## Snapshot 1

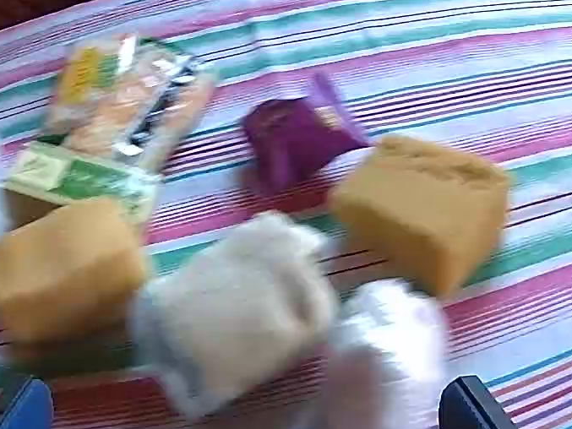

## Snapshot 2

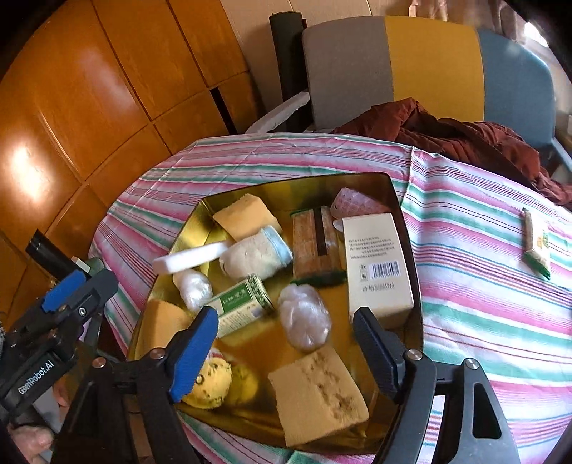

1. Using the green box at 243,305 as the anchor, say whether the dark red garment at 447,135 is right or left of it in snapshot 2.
Right
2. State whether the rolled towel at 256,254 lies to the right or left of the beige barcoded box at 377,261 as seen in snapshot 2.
Left
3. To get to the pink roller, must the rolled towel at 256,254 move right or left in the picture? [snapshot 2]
Right
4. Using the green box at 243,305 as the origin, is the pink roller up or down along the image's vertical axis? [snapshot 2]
Up
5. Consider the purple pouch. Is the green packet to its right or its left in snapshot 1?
Left
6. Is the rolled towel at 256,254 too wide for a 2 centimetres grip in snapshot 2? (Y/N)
Y
